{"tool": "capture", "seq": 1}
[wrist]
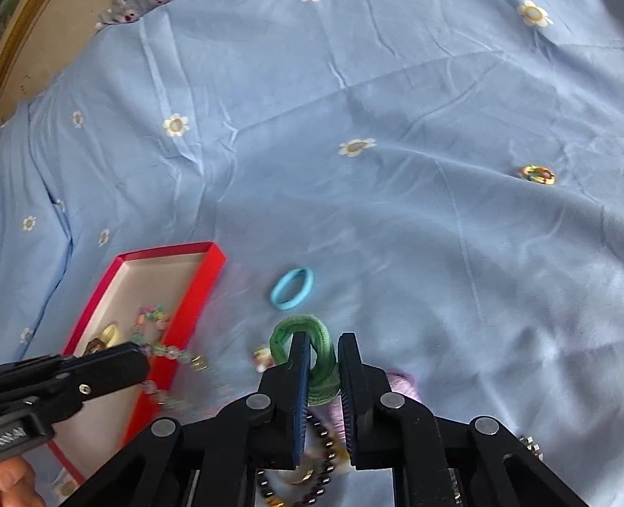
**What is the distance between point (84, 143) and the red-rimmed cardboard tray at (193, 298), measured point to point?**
Around 58.1 centimeters.

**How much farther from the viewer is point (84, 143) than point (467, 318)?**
Depth difference is 37.9 centimeters.

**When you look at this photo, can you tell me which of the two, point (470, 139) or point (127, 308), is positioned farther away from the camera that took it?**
The more distant is point (127, 308).

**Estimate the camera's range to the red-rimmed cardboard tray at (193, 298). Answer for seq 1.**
That's 27.8 centimeters.

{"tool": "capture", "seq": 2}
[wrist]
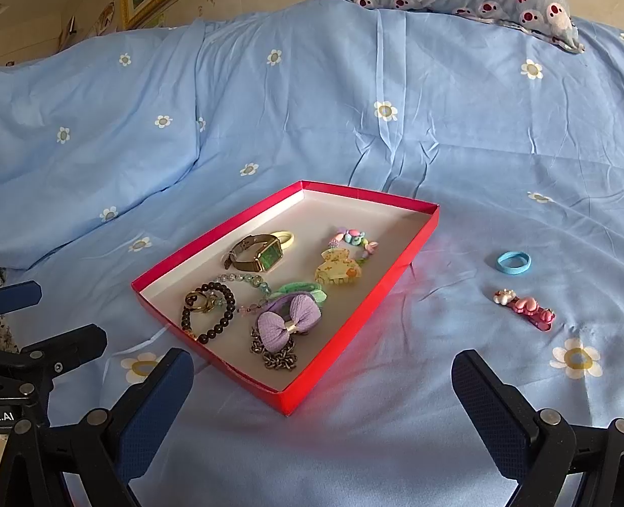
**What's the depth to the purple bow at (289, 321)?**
It's 21.7 centimeters away.

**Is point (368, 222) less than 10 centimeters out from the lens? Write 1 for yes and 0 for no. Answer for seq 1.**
0

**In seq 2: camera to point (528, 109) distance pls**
Looks like 42.3 centimeters.

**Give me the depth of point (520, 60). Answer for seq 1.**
That's 27.1 centimeters.

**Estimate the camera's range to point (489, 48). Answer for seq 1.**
29.0 centimeters or so.

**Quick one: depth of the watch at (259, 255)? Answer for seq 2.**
30.4 centimeters from the camera.

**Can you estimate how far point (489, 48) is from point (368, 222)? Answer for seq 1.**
About 30.8 centimeters apart.

